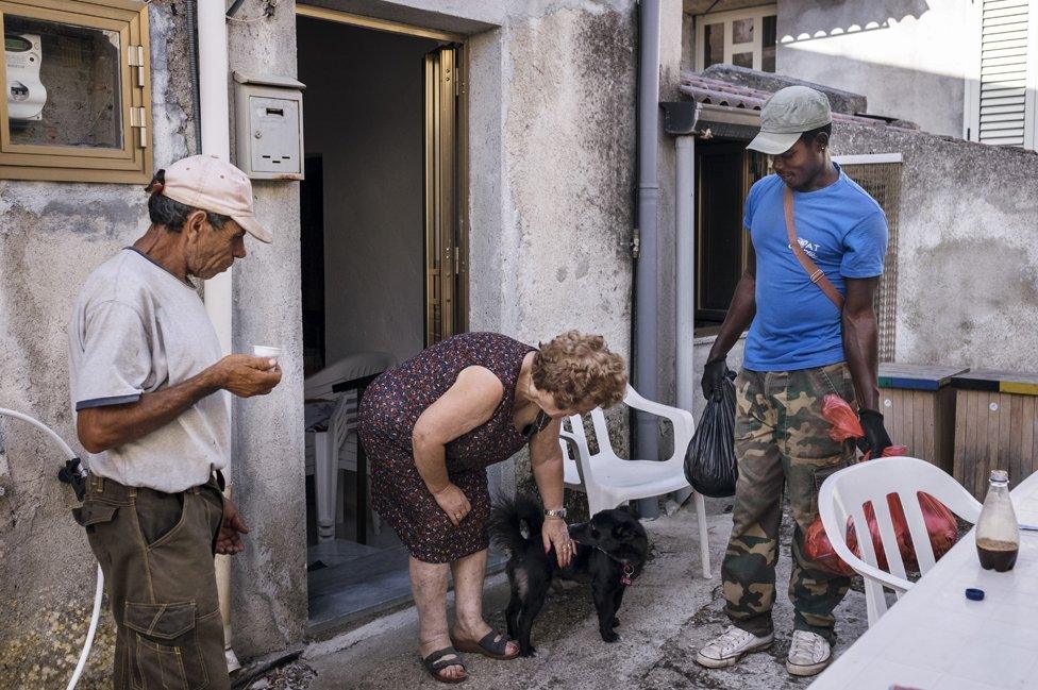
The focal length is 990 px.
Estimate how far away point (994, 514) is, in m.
2.324
